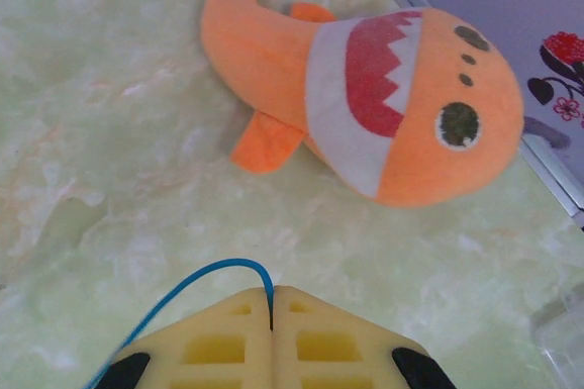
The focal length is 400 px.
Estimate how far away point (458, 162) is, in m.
0.187
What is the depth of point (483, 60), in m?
0.195
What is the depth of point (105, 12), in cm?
28.2
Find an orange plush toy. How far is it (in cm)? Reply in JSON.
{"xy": [403, 98], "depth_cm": 18.6}
